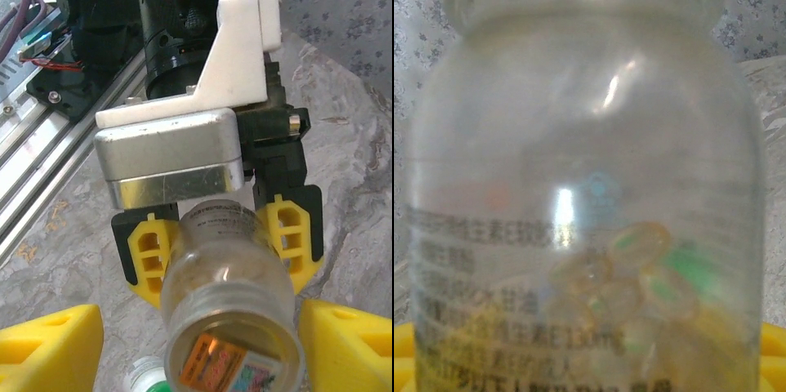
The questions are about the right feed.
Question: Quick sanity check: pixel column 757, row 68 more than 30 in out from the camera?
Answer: no

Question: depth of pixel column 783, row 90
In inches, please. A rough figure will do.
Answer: 19 in

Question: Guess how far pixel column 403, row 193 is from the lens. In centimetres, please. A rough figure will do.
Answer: 56 cm

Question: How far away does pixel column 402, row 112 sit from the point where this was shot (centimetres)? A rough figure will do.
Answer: 55 cm

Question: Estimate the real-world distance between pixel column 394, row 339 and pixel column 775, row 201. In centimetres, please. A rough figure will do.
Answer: 35 cm

